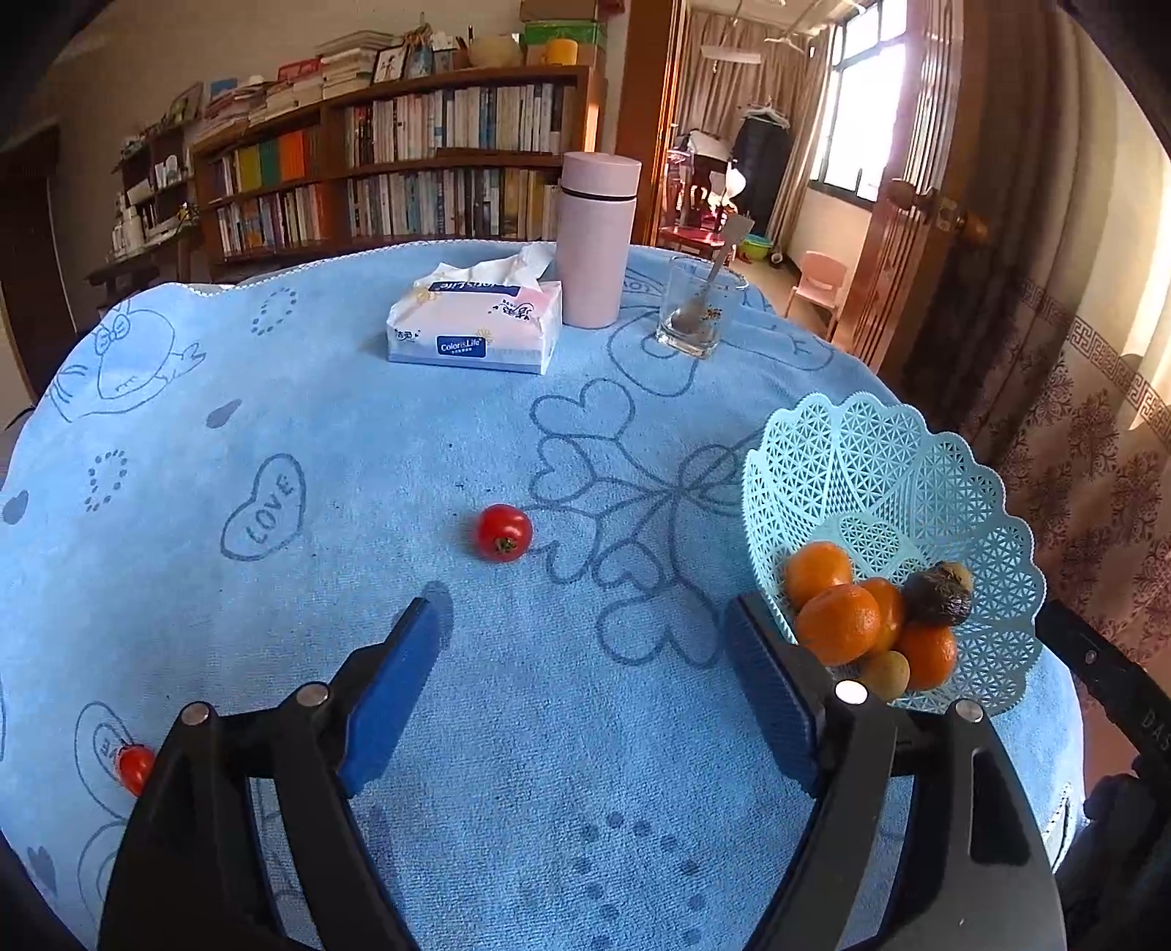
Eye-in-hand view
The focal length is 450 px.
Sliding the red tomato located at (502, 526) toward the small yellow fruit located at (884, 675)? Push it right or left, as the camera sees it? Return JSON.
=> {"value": "right"}
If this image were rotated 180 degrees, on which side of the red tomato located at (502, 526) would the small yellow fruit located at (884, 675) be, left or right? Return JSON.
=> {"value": "left"}
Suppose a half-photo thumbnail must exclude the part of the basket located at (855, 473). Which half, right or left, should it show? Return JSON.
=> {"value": "left"}
